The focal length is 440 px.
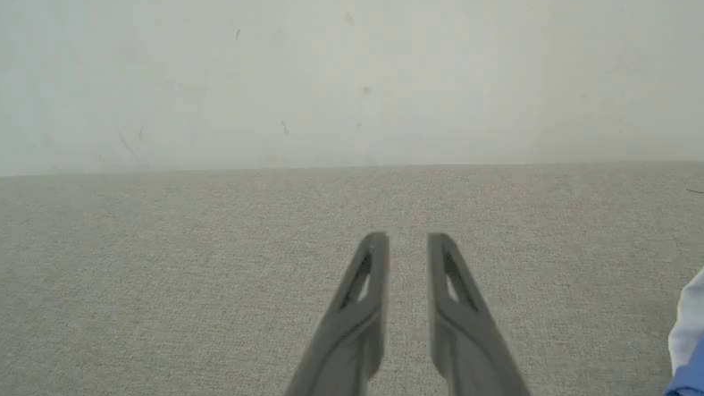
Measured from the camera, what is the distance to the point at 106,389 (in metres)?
0.262

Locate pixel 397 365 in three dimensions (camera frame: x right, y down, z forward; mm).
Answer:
(25, 91, 240)

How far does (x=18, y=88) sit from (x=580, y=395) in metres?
0.839

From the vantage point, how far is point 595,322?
0.789 feet

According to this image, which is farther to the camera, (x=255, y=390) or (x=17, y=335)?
(x=17, y=335)

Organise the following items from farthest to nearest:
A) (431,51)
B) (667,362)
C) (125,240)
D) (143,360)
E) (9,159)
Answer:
(9,159)
(431,51)
(125,240)
(143,360)
(667,362)

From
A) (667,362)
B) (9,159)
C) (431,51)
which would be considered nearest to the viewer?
(667,362)

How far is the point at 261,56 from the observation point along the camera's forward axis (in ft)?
1.906

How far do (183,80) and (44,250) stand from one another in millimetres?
310

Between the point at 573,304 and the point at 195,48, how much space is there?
546 millimetres

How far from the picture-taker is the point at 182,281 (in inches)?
12.96

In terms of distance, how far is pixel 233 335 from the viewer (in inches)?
10.91

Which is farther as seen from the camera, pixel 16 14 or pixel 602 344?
pixel 16 14

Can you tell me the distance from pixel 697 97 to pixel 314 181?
45.8 centimetres

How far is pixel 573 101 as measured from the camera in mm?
510

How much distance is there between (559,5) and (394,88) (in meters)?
0.215

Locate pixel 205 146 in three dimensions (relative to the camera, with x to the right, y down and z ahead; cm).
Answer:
(-21.5, -7.7, 68.7)

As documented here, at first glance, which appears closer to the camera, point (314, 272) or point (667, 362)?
point (667, 362)

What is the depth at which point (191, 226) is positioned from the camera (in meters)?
0.390

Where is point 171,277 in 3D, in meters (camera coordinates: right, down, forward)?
(-0.128, 0.057, 0.335)

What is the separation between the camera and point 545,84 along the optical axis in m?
0.507

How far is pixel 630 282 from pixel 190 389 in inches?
10.62

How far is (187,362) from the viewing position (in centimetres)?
26.7
